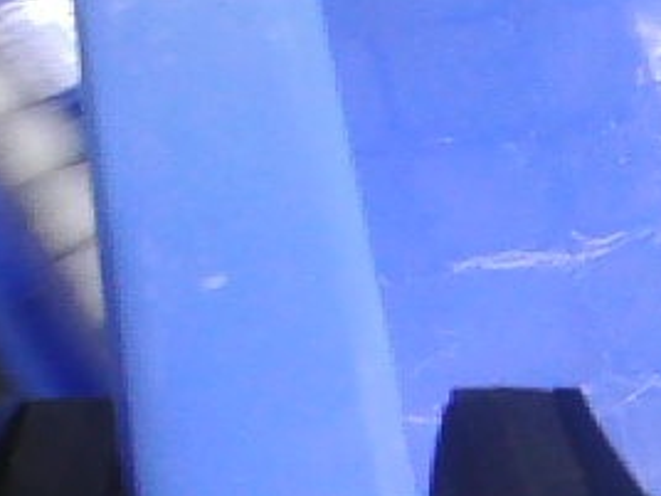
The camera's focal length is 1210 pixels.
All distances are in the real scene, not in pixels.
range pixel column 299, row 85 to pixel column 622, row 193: 20.3 cm
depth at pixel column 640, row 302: 29.2 cm
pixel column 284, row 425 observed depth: 9.8 cm
